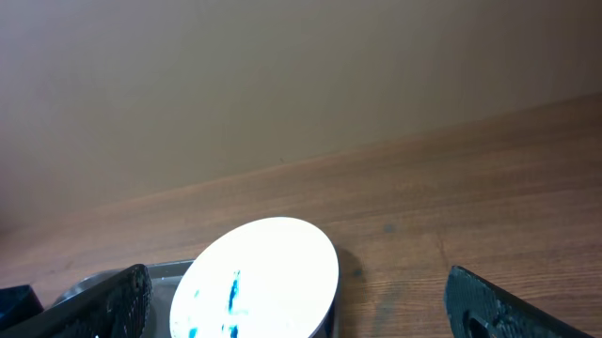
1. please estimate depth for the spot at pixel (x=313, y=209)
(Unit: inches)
~18.4 inches
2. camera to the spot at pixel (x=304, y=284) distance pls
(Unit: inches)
~12.8 inches
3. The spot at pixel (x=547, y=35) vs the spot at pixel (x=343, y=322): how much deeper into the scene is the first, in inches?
~8.5 inches
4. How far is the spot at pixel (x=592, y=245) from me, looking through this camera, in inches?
~11.1 inches
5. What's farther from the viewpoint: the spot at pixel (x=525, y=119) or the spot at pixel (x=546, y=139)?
the spot at pixel (x=525, y=119)
